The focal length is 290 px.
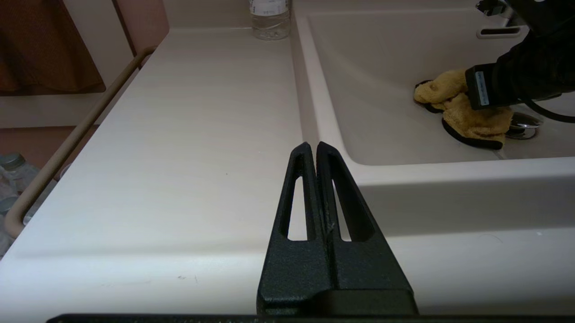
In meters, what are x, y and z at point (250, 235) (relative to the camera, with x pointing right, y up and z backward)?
(-0.027, -0.050, -0.210)

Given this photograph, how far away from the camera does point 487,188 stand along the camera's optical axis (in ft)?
0.565

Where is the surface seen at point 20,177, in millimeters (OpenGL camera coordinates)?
(-507, -21, -545)

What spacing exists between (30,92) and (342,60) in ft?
2.119

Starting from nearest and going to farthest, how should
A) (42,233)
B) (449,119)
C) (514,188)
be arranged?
(514,188) < (42,233) < (449,119)

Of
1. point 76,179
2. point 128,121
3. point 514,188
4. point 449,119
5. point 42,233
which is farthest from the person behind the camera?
point 449,119

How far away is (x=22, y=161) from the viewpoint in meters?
0.548

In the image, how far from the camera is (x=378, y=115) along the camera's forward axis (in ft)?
1.295

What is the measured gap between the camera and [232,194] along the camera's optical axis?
240mm

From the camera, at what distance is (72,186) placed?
0.808ft

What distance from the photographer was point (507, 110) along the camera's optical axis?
1.151 feet

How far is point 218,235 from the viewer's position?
21.1cm

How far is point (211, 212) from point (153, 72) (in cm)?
27.4

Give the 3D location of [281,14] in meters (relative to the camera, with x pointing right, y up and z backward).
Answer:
(-0.011, 0.249, -0.473)

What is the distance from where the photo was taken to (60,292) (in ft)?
0.592

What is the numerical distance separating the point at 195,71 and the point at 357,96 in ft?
0.762

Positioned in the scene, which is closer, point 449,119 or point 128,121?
point 128,121

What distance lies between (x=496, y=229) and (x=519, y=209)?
0.074 feet

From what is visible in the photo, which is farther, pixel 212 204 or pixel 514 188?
pixel 212 204

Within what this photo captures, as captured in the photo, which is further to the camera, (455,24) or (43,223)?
(455,24)

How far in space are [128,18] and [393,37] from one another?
46.9 cm

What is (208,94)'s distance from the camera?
14.15 inches

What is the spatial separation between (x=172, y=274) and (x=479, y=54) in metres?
0.502
